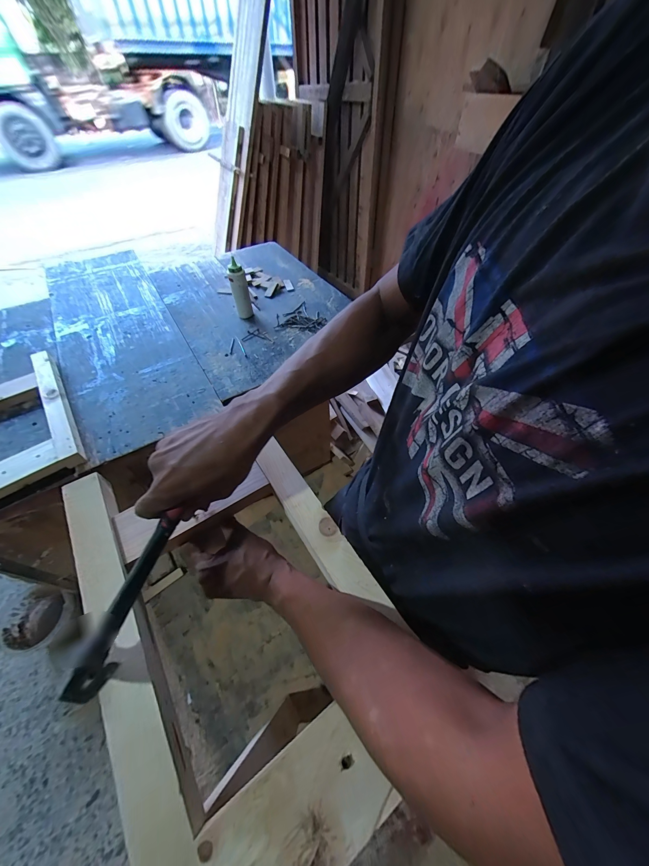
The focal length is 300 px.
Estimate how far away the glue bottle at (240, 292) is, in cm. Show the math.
Edge pixels: (231, 256), (248, 320)
Real span ≈ 21.1 cm
Span in the image = √((248 - 231)² + (320 - 256)²) = 66 px
Distance = focal length × real span / span in the image = 300 × 21.1 / 66 = 95.9 cm
